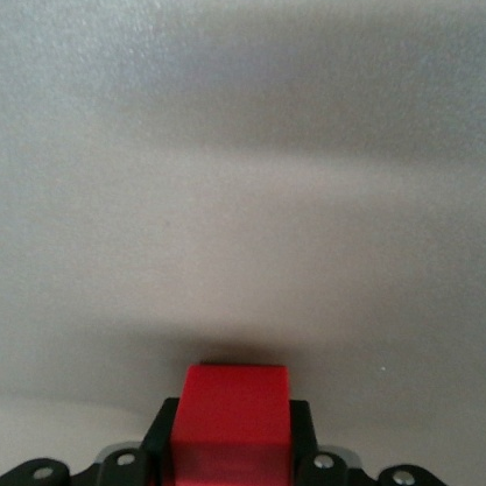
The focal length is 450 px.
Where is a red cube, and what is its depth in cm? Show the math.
Location: (232, 438)
Edges: (170, 440), (290, 443)
Apparent size = √((290 − 170)² + (443 − 440)²) = 120 px
True size ≈ 3.5 cm
Depth = focal length × true size / apparent size = 450 × 3.5 / 120 = 13.1 cm
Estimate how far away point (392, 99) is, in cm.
11.4
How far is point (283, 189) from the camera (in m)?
0.127
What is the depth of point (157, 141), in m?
0.124
